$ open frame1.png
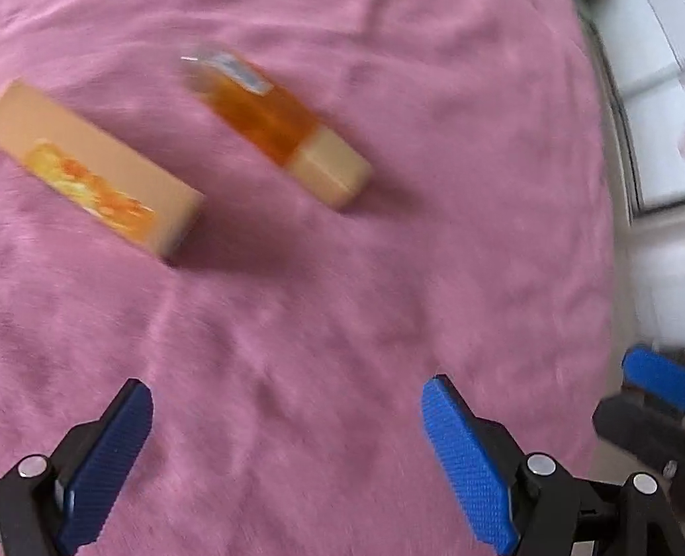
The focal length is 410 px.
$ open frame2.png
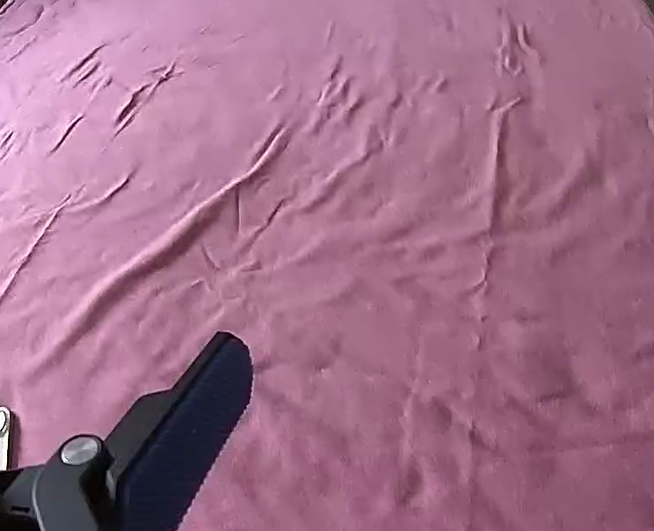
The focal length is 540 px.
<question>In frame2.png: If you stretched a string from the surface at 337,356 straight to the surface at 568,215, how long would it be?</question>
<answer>Just about 322 millimeters.</answer>
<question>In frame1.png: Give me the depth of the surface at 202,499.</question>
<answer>Approximately 188 millimeters.</answer>
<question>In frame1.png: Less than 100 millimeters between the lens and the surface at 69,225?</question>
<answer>no</answer>
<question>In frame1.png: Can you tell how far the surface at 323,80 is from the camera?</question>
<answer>Roughly 253 millimeters from the viewpoint.</answer>
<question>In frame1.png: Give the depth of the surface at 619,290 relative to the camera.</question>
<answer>Depth: 1323 millimeters.</answer>
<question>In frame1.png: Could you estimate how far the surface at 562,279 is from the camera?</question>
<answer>Estimated at 336 millimeters.</answer>
